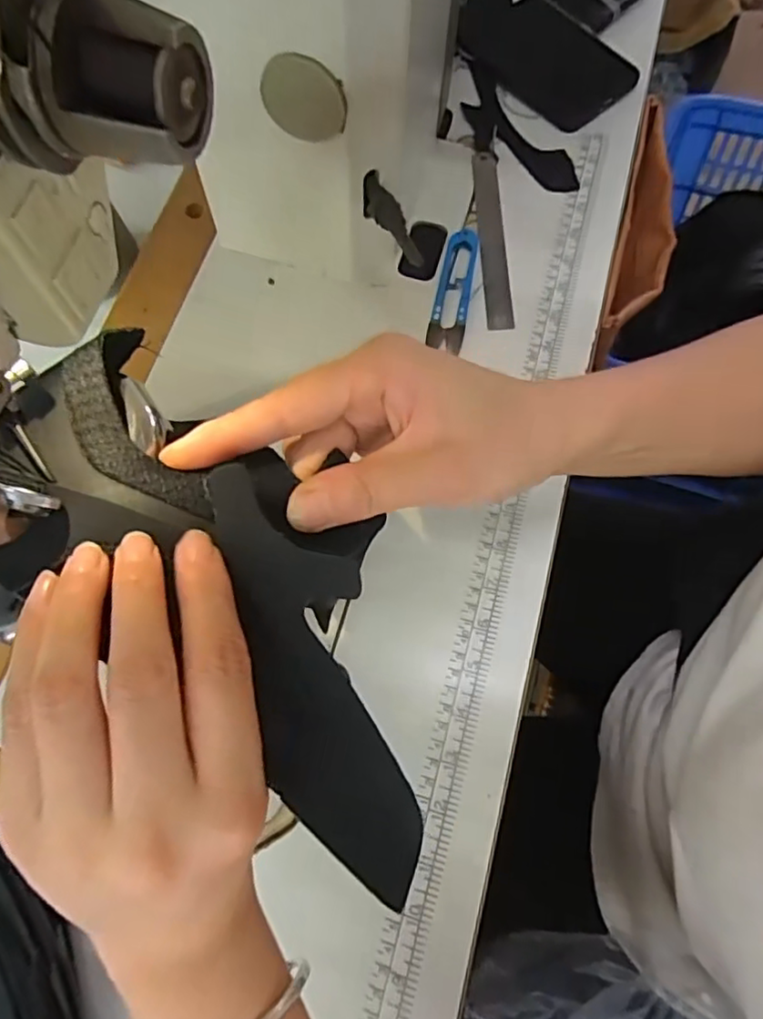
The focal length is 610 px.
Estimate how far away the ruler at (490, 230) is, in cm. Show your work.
Endpoints: (482, 151), (501, 330)
Actual size: about 13.6 cm
Apparent size = sqrt((501 - 482)^2 + (330 - 151)^2) = 180 px
Distance from the camera = focal length * actual size / apparent size = 610 * 13.6 / 180 = 46.1 cm
